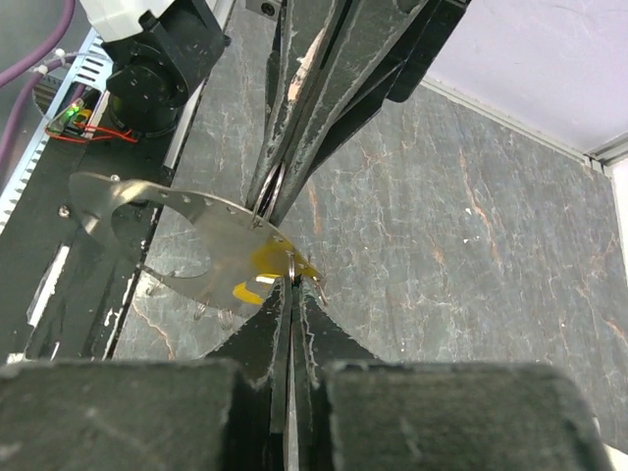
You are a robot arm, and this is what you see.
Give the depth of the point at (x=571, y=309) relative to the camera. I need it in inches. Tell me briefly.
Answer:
24.1 inches from the camera.
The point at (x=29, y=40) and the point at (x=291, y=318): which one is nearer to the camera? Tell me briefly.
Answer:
That would be the point at (x=291, y=318).
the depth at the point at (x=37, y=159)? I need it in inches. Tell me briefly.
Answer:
Maybe 14.8 inches.
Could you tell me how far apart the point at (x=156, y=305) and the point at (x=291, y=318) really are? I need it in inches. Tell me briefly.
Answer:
I get 12.4 inches.
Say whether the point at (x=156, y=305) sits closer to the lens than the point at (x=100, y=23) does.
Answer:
nope
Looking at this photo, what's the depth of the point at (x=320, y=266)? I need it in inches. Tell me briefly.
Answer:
Depth: 18.4 inches.
